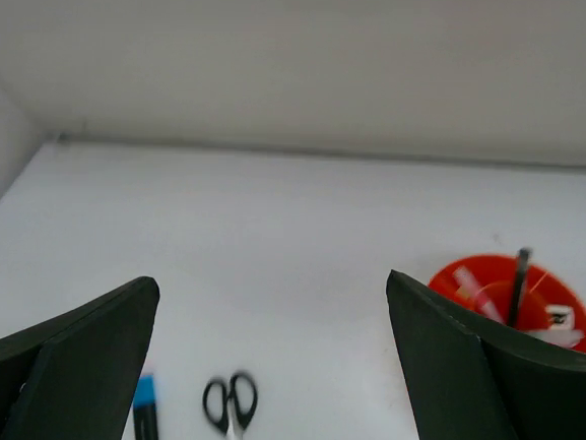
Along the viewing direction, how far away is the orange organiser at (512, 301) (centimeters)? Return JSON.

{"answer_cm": 35.0}

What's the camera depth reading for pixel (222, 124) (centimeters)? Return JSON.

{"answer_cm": 67.7}

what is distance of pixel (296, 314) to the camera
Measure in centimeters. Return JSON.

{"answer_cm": 49.8}

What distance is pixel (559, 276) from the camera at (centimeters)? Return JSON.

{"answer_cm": 47.2}

